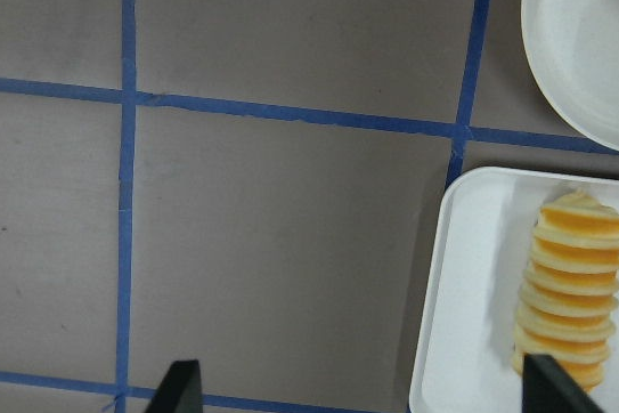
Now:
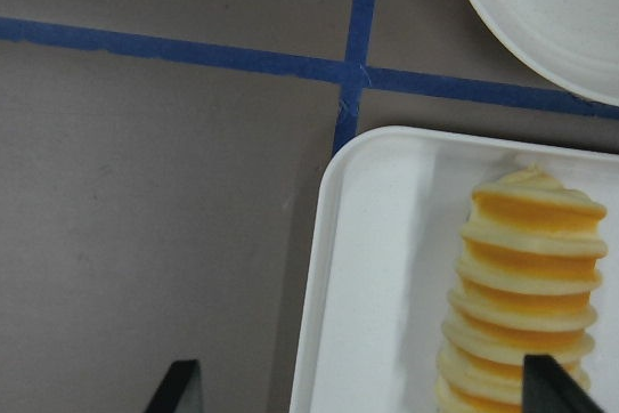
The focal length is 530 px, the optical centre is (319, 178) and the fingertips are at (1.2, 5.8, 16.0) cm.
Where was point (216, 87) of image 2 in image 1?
[371, 142]
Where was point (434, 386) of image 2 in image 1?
[513, 331]
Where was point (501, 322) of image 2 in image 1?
[559, 290]
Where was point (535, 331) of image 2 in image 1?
[581, 295]
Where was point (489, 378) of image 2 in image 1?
[551, 325]
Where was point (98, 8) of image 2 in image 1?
[297, 94]
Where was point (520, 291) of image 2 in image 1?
[571, 271]
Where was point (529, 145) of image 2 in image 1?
[577, 177]
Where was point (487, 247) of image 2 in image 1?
[550, 243]
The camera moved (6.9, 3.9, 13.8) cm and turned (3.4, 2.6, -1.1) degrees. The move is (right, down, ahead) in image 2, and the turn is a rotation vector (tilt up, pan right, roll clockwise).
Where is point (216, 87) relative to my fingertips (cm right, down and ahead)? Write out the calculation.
Same point in image 1: (371, 142)
Lens distortion: small
With the camera's turn undone = (371, 142) rotated by (-3.4, -2.6, 1.1) degrees = (347, 174)
Parallax in x = 347 - 216 = 131 px
Pixels from centre = 347 - 319 = 28 px
Depth = (focal length * move right - pixels from centre * move ahead) / parallax = (530 * 6.9 - 28 * 13.8) / 131 = (3657 - 386.4) / 131 = 3270.6 / 131 = 25.0 cm
Right of the camera = (x - centre x) * depth / focal length = (216 - 319) * 25.0 / 530 = -4.9 cm
Down from the camera = (y - centre y) * depth / focal length = (87 - 178) * 25.0 / 530 = -4.3 cm
Offset = (right, down, depth) - fingertips = (-4.9, -4.3, 25.0) - (1.2, 5.8, 16.0) = (-6.1, -10.1, 9.0) cm
Would the fingertips close on that exact spot? no
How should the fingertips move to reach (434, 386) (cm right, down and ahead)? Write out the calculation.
Same point in image 1: (513, 331)
Lens distortion: small
With the camera's turn undone = (513, 331) rotated by (-3.4, -2.6, 1.1) degrees = (486, 367)
Parallax in x = 486 - 434 = 52 px
Pixels from centre = 486 - 319 = 167 px
Depth = (focal length * move right - pixels from centre * move ahead) / parallax = (530 * 6.9 - 167 * 13.8) / 52 = (3657 - 2304.6) / 52 = 1352.4 / 52 = 26.0 cm
Right of the camera = (x - centre x) * depth / focal length = (434 - 319) * 26.0 / 530 = 5.6 cm
Down from the camera = (y - centre y) * depth / focal length = (386 - 178) * 26.0 / 530 = 10.2 cm
Offset = (right, down, depth) - fingertips = (5.6, 10.2, 26.0) - (1.2, 5.8, 16.0) = (4.4, 4.4, 10.0) cm
Would the fingertips close on that exact spot? no
